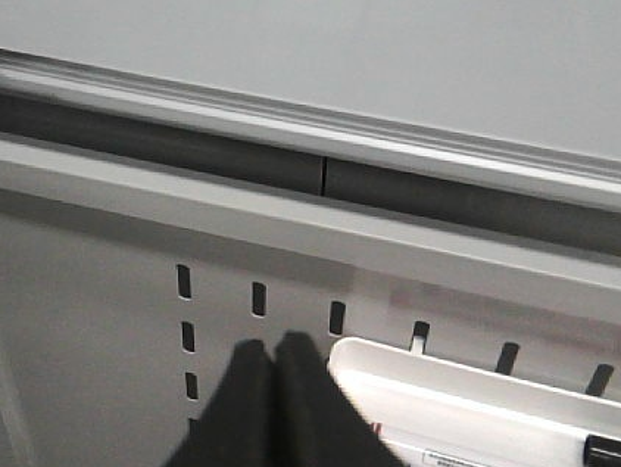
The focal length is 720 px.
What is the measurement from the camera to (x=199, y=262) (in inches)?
14.05

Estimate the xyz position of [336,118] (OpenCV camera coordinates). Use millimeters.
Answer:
(10, -45, 278)

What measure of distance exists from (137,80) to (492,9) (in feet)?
0.46

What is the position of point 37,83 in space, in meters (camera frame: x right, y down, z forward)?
(-0.115, -0.063, 0.297)

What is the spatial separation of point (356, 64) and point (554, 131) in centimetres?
7.4

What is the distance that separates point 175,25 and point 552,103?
0.14 m

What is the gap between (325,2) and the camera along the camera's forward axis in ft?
0.81

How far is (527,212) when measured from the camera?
0.29m

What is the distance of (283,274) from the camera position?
34.8 cm

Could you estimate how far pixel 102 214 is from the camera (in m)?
0.35

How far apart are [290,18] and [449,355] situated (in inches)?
7.29

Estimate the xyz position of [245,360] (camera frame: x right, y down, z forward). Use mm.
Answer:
(-9, 18, 104)

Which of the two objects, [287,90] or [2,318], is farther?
[2,318]

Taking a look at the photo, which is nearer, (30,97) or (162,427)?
(30,97)

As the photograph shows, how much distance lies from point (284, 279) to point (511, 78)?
5.86 inches

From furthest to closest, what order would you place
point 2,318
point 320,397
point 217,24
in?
point 2,318, point 217,24, point 320,397

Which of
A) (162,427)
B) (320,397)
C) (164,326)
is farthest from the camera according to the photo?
(162,427)

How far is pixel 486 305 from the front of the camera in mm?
329

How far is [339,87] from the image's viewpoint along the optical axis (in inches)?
10.58

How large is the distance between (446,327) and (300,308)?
0.07 meters

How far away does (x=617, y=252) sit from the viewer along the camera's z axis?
0.967 feet

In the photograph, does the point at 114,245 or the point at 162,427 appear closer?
the point at 114,245

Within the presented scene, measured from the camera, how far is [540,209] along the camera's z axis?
28.5 cm
